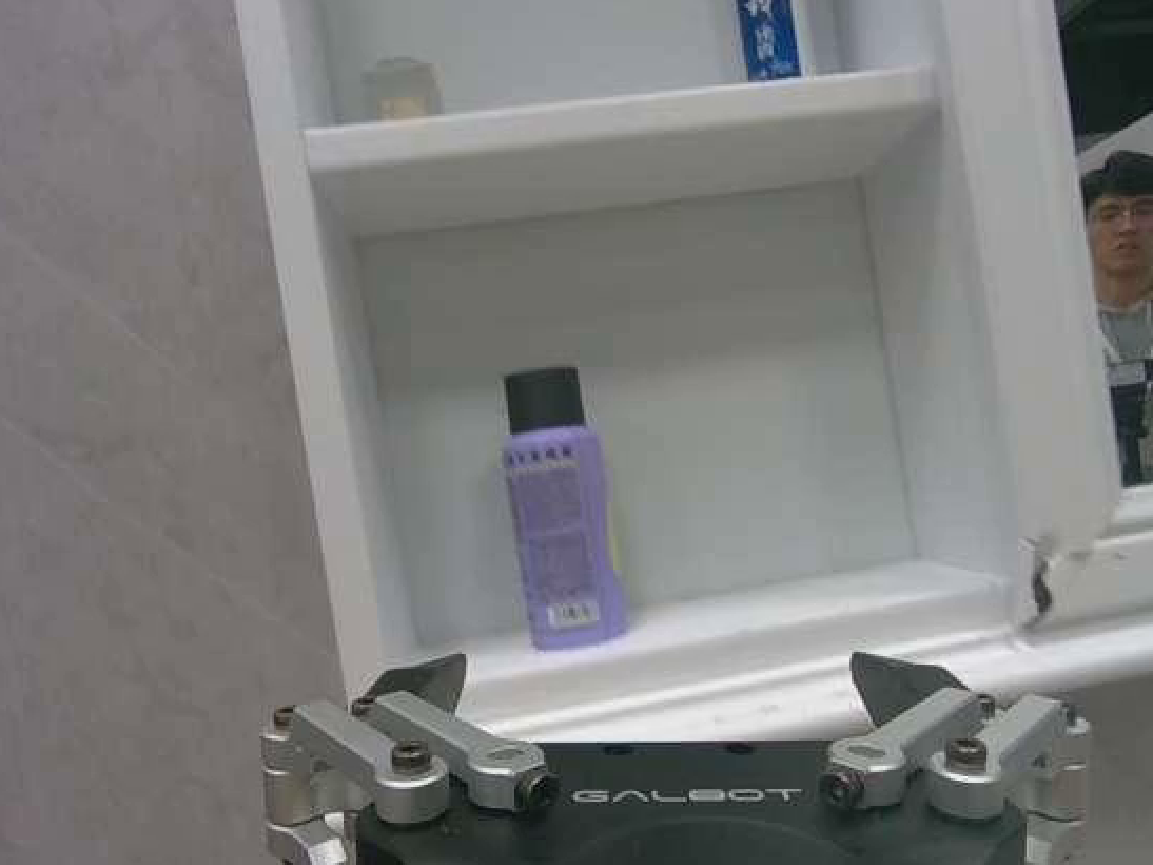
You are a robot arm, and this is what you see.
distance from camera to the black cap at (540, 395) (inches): 14.4
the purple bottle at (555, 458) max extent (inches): 4.7
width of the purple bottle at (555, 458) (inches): 1.6
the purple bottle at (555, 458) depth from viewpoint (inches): 14.1
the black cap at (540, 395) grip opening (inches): 1.2
